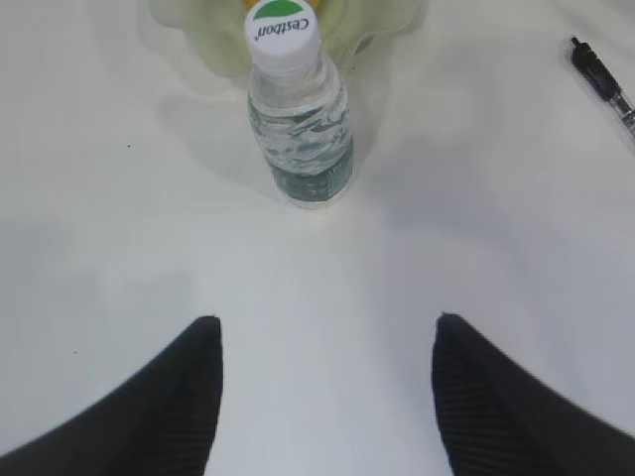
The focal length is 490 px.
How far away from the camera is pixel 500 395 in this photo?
0.083m

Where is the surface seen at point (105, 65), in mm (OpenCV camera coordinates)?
(-182, -133, 422)

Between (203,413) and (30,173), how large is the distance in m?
0.370

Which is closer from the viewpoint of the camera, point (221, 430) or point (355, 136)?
point (221, 430)

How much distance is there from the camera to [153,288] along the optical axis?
0.363 m

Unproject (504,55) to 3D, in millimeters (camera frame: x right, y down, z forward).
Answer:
(150, -134, 396)

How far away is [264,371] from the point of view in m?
0.340

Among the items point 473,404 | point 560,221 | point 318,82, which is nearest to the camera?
point 473,404

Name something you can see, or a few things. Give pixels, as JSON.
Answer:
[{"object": "water bottle", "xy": [299, 110]}]

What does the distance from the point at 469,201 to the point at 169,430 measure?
316mm

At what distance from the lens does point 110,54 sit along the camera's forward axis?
424mm

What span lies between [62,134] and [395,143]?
10.74 inches

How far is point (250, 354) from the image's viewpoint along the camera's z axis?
0.344 m

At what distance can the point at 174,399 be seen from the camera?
85 mm

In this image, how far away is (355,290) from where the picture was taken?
350mm

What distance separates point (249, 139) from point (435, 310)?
0.636ft

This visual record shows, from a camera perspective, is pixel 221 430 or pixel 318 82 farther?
pixel 221 430

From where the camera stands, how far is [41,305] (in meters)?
0.366
